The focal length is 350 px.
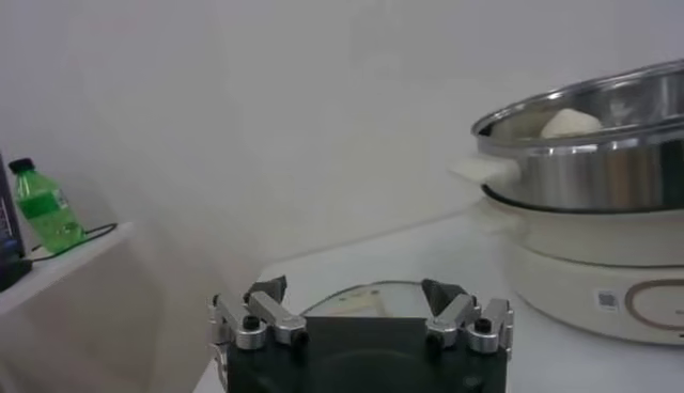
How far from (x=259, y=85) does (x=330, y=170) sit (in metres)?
0.218

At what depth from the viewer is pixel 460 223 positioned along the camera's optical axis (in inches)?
27.28

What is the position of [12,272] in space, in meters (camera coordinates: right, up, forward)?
(-0.496, -0.112, 0.521)

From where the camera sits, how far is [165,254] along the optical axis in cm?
83.2

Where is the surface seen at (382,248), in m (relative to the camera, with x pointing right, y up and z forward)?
(0.076, -0.100, 0.704)

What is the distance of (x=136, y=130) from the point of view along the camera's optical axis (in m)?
0.740

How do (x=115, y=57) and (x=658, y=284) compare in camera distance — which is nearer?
(x=658, y=284)

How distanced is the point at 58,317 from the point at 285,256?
25.87 inches

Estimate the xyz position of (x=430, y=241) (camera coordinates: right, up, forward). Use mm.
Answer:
(163, -83, 666)

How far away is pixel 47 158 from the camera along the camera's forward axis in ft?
2.544

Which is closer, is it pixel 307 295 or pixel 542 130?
pixel 542 130

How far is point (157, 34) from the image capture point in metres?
0.673

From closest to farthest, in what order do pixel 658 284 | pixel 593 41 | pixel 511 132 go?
1. pixel 658 284
2. pixel 511 132
3. pixel 593 41

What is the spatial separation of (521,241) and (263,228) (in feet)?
1.800

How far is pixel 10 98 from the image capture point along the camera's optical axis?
740 mm

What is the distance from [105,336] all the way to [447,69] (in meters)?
1.063

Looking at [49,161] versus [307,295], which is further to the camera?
[49,161]

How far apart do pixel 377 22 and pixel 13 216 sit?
2.492ft

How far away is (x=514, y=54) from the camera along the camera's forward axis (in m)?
0.630

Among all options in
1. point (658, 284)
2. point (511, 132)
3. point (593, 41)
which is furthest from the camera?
point (593, 41)

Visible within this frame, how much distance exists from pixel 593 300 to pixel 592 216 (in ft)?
0.314

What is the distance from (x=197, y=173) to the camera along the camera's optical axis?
0.759m

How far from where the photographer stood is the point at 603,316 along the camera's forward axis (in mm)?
343
